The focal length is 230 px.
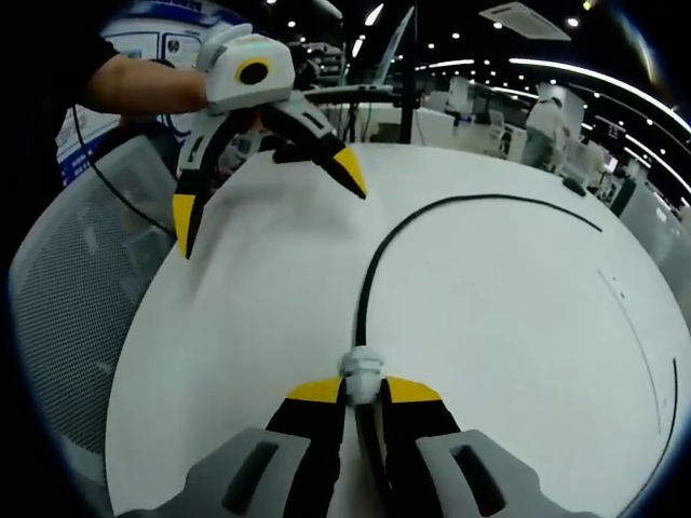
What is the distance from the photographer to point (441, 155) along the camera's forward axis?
1.489ft

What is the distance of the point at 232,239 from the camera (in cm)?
21.9

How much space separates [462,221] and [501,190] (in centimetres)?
18.3

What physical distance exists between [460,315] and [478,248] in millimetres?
93

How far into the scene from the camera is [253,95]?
13.6 cm

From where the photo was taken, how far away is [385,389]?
0.320ft

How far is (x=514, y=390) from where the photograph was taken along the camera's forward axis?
106 millimetres

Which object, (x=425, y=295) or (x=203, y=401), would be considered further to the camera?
(x=425, y=295)

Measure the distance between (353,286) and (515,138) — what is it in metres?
4.34

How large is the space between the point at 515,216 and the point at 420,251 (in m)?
0.19

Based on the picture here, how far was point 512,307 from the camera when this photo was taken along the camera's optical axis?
0.509 feet

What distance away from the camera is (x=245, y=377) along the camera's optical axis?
0.388 feet

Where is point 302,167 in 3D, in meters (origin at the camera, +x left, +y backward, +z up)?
(0.091, -0.370, 0.178)

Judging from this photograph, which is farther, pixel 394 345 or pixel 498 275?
pixel 498 275

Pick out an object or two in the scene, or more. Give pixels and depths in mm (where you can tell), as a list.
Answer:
- cable [373,260]
- gland [362,370]: 110 mm

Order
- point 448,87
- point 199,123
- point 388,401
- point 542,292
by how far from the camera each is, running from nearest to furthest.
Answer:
1. point 388,401
2. point 199,123
3. point 542,292
4. point 448,87

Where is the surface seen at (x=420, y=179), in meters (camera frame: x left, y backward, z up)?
(-0.105, -0.333, 0.141)

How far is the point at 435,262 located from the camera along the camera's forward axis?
0.19 meters
